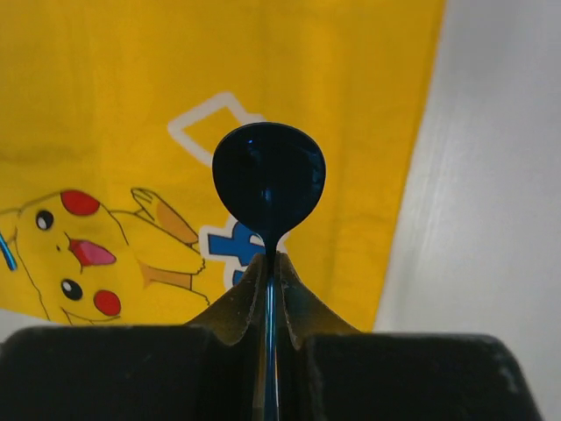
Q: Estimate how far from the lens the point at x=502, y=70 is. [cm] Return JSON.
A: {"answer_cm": 23}
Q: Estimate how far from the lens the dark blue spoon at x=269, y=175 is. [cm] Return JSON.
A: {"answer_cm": 13}
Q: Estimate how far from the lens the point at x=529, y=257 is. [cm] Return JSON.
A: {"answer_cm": 27}
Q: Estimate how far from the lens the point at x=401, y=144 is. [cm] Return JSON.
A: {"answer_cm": 25}
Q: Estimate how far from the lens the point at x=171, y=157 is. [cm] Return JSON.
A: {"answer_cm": 30}
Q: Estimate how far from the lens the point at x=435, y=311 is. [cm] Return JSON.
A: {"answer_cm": 30}
